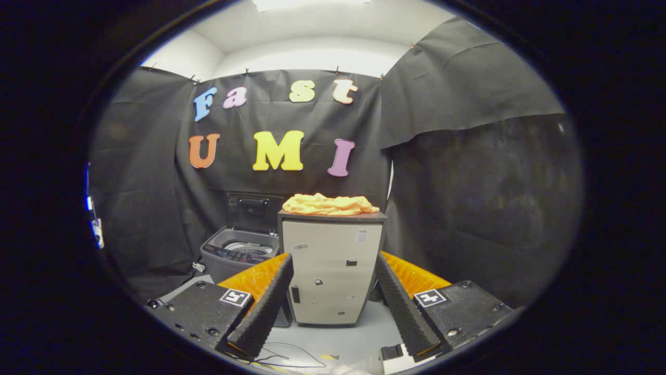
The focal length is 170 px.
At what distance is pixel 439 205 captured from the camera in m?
0.671

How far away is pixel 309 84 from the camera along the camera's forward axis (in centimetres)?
101.9

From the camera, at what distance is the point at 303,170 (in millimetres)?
1130

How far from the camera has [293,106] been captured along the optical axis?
1.041m

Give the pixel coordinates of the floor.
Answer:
[333, 339]

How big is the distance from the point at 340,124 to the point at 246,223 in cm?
96.1

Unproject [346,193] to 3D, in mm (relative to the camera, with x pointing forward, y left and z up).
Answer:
(1201, -61, -33)

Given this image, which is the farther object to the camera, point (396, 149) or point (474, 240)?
point (396, 149)

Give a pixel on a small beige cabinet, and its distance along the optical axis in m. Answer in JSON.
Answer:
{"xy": [331, 271], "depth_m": 0.602}

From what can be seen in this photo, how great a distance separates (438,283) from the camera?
3.22 inches

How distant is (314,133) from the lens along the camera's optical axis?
3.590 feet

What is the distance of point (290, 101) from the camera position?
3.374 ft

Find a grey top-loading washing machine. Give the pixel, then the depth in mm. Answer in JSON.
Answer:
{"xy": [240, 253], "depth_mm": 608}

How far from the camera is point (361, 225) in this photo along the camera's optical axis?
0.565 metres

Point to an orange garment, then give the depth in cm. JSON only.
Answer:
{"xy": [330, 205], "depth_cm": 59.3}

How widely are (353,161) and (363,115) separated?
0.406 meters

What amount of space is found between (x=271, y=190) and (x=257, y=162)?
0.808ft

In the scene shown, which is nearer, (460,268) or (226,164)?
(460,268)

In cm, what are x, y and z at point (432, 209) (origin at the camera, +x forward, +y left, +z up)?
(71.7, -46.1, -11.2)

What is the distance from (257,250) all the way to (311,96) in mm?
1220

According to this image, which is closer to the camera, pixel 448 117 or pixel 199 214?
pixel 448 117
